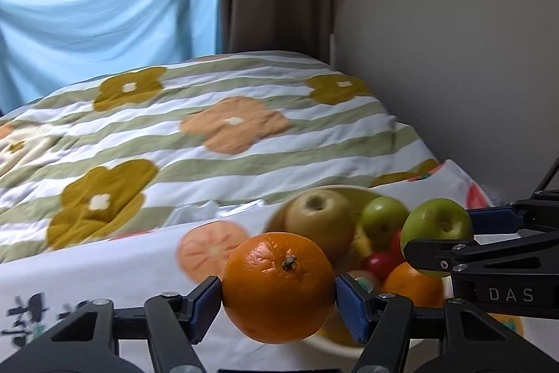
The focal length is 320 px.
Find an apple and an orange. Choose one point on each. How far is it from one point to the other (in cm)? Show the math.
Apple: at (321, 215), depth ≈ 29.1 cm
Orange: at (279, 279), depth ≈ 13.5 cm
Gap in the image plane ≈ 4.6 cm
Depth gap = 29.1 - 13.5 = 15.6 cm
Total distance = sqrt(gap in the image plane^2 + depth gap^2) = sqrt(4.6^2 + 15.6^2) = 16.3 cm
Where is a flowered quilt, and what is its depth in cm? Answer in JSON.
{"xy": [98, 159], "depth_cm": 72.0}
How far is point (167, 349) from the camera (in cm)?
7.1
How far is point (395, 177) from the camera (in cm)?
70.2
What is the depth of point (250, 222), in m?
0.365
